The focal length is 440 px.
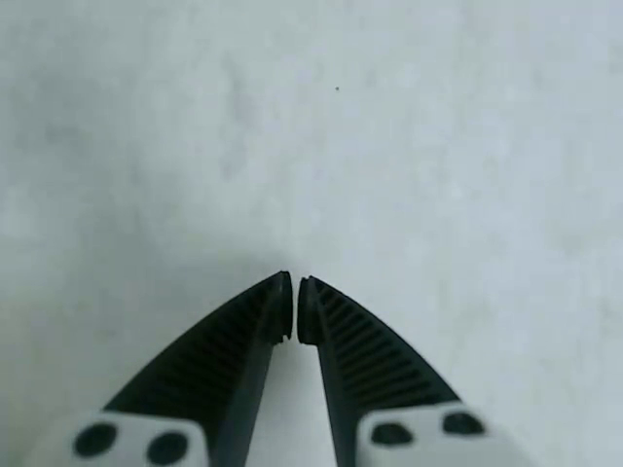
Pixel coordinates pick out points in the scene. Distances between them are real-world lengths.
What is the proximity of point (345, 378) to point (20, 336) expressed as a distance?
10.6 cm

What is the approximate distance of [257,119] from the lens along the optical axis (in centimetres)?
14.3

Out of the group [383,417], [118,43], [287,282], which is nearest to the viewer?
[383,417]

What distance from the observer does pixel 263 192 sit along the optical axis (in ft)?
0.462

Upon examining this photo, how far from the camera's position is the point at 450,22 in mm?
145

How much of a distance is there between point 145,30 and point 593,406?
0.184 meters

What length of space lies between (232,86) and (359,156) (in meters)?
0.048

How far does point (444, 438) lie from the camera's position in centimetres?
7.3

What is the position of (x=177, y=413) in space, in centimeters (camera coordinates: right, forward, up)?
(-2.4, 8.1, -3.4)

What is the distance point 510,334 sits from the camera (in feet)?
0.439

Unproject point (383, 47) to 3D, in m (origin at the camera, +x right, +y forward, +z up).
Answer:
(0.025, 0.145, 0.059)

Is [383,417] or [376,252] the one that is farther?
[376,252]

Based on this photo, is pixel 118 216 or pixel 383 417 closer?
pixel 383 417

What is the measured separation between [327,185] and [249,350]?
61mm

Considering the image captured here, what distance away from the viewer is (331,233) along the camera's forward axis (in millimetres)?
139

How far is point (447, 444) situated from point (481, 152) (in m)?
0.096

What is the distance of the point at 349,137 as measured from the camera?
142mm

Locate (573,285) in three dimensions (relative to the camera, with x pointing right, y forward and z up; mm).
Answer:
(81, 134, -18)

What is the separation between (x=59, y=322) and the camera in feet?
0.451

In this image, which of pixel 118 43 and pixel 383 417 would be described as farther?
pixel 118 43

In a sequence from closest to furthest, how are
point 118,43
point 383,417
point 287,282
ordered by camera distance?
1. point 383,417
2. point 287,282
3. point 118,43

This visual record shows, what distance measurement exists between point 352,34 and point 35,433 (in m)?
0.160

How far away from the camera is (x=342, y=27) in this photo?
5.74 inches
